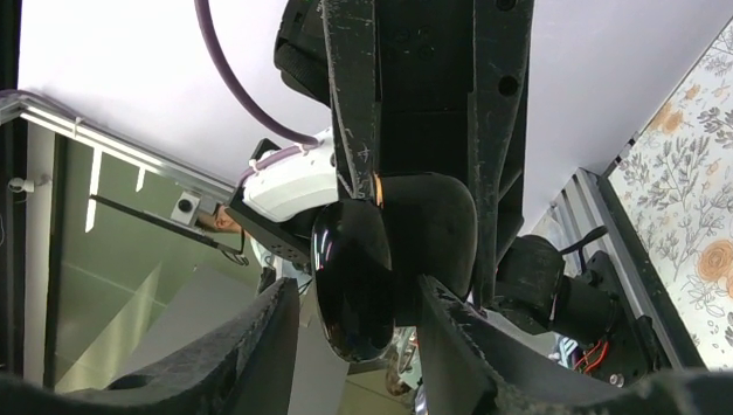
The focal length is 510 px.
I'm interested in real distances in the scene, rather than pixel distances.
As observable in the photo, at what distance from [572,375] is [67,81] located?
0.982m

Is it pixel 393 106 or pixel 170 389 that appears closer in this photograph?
pixel 170 389

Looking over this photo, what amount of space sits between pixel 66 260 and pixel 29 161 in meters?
0.774

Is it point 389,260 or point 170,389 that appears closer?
point 170,389

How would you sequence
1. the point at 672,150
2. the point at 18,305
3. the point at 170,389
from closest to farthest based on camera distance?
1. the point at 170,389
2. the point at 672,150
3. the point at 18,305

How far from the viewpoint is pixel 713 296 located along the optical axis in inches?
16.99

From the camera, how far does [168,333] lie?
2.652m

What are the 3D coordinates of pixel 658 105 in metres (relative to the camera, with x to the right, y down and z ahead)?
(0.415, -0.144, 0.724)

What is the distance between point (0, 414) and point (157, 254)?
333.8 cm

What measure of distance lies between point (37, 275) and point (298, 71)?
138.50 inches

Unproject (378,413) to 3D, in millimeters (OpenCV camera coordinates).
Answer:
(63, 1136, 2759)

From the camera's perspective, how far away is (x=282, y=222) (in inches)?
20.83

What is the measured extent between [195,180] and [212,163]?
1.75 inches

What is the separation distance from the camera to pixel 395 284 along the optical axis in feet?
0.460

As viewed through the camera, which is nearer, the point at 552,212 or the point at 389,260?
the point at 389,260

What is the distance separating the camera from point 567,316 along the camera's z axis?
1.724ft

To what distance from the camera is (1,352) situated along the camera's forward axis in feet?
10.432

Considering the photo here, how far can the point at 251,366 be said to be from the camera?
82mm

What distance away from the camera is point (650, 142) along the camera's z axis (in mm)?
633

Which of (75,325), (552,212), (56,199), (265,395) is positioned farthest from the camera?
(75,325)

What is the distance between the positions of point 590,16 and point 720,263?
1.279 ft

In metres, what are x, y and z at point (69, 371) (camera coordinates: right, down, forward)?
(-2.298, 1.265, 3.810)

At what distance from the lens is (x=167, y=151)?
89.5 cm
